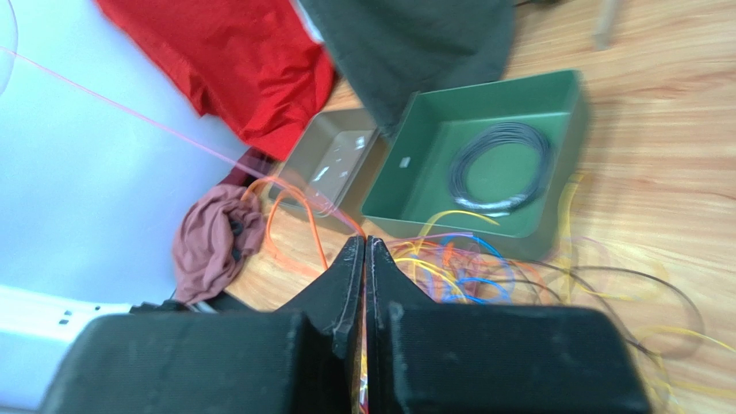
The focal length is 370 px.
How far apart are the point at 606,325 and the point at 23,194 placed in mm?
830

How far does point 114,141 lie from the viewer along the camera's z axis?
686 millimetres

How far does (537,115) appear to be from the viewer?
421mm

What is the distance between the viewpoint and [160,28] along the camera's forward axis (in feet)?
2.218

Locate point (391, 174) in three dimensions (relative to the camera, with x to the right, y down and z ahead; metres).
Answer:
(0.035, -0.038, 0.458)

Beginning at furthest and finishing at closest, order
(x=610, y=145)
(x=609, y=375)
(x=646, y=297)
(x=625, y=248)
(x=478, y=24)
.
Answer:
(x=478, y=24)
(x=610, y=145)
(x=625, y=248)
(x=646, y=297)
(x=609, y=375)

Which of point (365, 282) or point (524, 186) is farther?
point (524, 186)

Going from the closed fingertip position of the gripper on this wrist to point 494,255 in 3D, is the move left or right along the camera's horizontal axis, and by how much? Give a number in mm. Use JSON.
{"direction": "right", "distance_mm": 129}

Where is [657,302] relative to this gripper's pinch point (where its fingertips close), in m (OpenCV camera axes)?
(0.218, 0.054, 0.121)

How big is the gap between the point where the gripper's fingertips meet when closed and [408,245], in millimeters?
303

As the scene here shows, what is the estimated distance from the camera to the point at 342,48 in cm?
44.5

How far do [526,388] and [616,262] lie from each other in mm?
333

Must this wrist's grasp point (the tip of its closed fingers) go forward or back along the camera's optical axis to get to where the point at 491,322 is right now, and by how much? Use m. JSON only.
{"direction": "back", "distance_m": 0.116}

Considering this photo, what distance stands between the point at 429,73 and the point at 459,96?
9.1cm

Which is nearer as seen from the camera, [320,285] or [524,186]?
[320,285]

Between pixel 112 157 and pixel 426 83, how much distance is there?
587mm

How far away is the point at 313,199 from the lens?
62.6cm

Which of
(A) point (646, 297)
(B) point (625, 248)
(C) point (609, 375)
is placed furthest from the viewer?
(B) point (625, 248)

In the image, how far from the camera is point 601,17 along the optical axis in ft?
1.347

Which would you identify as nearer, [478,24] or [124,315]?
[124,315]

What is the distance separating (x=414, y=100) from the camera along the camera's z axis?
18.89 inches

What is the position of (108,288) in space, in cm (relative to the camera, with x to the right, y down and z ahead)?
(-49.2, 16.0, 71.1)

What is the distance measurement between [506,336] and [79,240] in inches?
32.81

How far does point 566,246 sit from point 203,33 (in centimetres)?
72.4

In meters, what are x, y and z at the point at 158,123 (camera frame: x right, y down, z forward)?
(-0.405, -0.162, 0.729)

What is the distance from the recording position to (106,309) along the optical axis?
17.35 inches

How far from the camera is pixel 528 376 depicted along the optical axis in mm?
30
